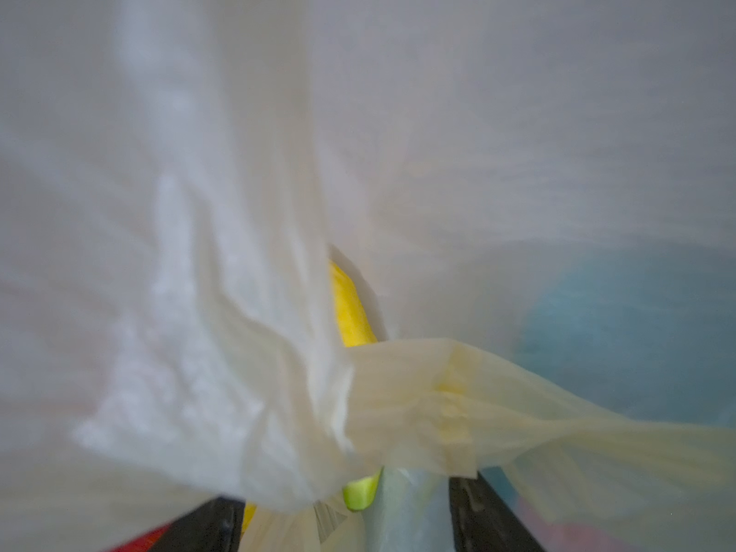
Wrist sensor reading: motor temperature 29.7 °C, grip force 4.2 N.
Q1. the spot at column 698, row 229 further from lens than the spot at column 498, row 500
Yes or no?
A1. Yes

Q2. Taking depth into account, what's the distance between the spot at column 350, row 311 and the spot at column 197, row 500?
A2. Estimated: 17.9 cm.

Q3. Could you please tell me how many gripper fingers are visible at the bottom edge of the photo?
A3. Two gripper fingers

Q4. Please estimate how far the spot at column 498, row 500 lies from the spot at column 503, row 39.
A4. Just about 28.5 cm.

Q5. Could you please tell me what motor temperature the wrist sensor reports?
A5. 29.7 °C

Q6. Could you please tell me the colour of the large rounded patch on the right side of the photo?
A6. Light blue

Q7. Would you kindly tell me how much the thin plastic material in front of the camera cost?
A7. I'm sorry, but I can't tell the price of the plastic from a photo.

